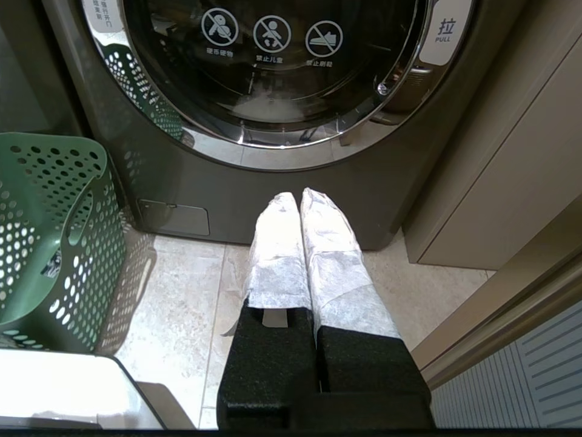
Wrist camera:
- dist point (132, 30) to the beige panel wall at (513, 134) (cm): 61.7
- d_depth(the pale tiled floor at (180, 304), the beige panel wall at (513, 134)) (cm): 21.9
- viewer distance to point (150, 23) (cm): 54.0
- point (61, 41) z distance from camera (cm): 58.8
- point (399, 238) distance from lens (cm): 104.8
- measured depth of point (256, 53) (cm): 57.4
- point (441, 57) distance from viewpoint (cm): 56.8
